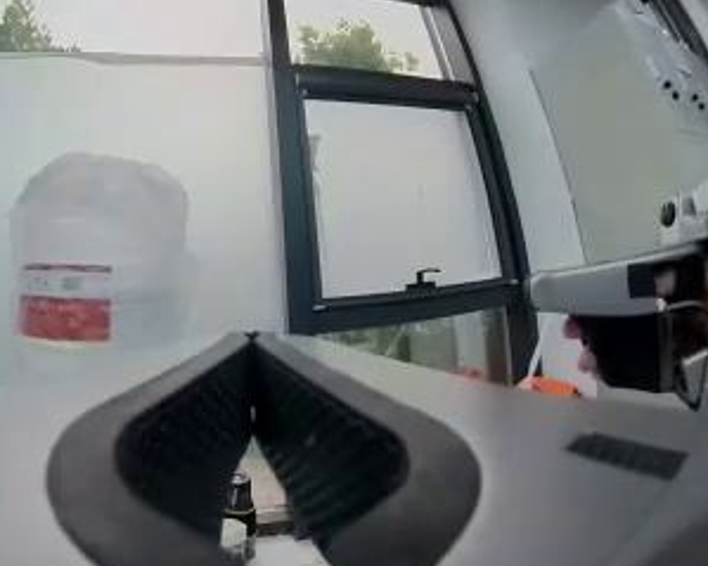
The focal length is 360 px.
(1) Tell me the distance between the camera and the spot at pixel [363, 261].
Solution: about 1.23 m
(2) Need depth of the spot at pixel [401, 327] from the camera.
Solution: about 1.35 m
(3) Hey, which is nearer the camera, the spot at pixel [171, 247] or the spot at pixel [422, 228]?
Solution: the spot at pixel [171, 247]
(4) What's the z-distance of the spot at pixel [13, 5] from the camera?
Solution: about 0.70 m
